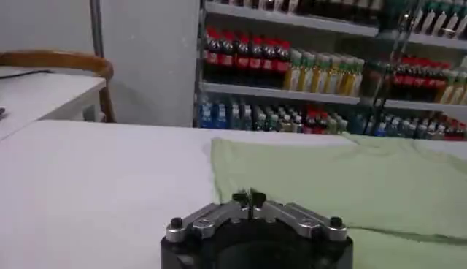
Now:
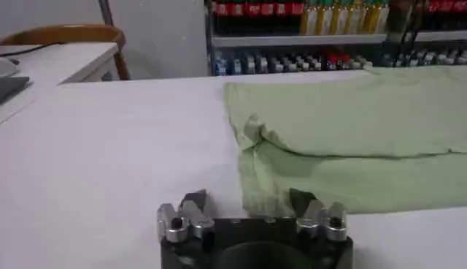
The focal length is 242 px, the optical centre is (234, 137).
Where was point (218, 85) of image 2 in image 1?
[205, 139]
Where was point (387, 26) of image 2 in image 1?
[361, 91]
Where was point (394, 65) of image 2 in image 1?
[366, 126]
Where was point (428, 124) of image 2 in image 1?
[403, 201]
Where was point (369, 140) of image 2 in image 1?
[351, 216]
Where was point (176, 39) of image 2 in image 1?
[164, 77]
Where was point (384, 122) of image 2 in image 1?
[364, 195]
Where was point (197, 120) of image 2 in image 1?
[182, 177]
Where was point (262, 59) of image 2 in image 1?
[246, 107]
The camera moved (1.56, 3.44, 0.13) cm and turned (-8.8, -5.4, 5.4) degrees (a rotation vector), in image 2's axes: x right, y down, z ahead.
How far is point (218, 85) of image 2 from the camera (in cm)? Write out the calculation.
In image 1: (205, 139)
Lens distortion: small
With the camera's turn undone = (205, 139) rotated by (8.8, 5.4, -5.4) degrees = (226, 103)
Shift in y = 103 − 85 = 18 px
Pixels from centre = 103 − 137 = -34 px
Depth = (focal length × move down − pixels from centre × move ahead) ÷ shift = (242 × 3.44 − (-34) × 0.13) ÷ 18 = (832.48 − (-4.42)) ÷ 18 = 836.9 ÷ 18 = 46.5 cm
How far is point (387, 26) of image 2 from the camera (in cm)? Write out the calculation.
In image 1: (361, 91)
Lens distortion: small
With the camera's turn undone = (361, 91) rotated by (8.8, 5.4, -5.4) degrees = (391, 33)
Shift in y = 33 − 26 = 7 px, too small to triangulate
Estimated depth ≈ 121.6 cm
